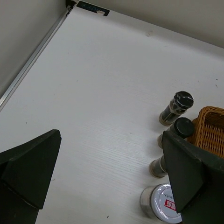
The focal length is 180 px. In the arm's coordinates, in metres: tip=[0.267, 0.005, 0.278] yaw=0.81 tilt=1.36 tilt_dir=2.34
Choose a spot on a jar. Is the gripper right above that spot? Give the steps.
Jar: pixel (163, 203)
Going straight down, the gripper lands at: (94, 179)
Error right in the image ≈ 0.108 m
Error up in the image ≈ -0.048 m
Image right, in the arm's axes = (cos(yaw), sin(yaw)) = (cos(0.81), sin(0.81)) = (0.689, 0.724)
Image up, in the arm's axes = (-sin(yaw), cos(yaw)) = (-0.724, 0.689)
Move = error right * image right + error up * image up = 0.108 * (0.689, 0.724) + (-0.048) * (-0.724, 0.689) = (0.109, 0.045) m
Goal = tip + move = (0.267, 0.005) + (0.109, 0.045) = (0.376, 0.050) m
Distance to move = sqrt(0.109^2 + 0.045^2) = 0.118 m
Lined up (within 0.02 m)? 0.118 >= 0.02, so no
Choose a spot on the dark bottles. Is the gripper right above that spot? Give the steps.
Dark bottles: pixel (176, 106)
Going straight down, the gripper lands at: (94, 179)
Error right in the image ≈ 0.157 m
Error up in the image ≈ 0.134 m
Image right, in the arm's axes = (cos(yaw), sin(yaw)) = (cos(0.81), sin(0.81)) = (0.689, 0.724)
Image up, in the arm's axes = (-sin(yaw), cos(yaw)) = (-0.724, 0.689)
Move = error right * image right + error up * image up = 0.157 * (0.689, 0.724) + 0.134 * (-0.724, 0.689) = (0.011, 0.206) m
Goal = tip + move = (0.267, 0.005) + (0.011, 0.206) = (0.278, 0.211) m
Distance to move = sqrt(0.011^2 + 0.206^2) = 0.206 m
Lined up (within 0.02 m)? 0.206 >= 0.02, so no
